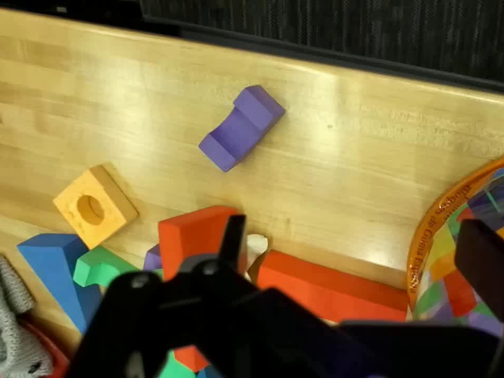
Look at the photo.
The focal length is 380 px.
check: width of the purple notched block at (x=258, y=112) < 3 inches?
yes
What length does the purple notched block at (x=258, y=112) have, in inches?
3.2 inches
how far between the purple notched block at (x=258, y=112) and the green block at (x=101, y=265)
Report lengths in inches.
11.7 inches
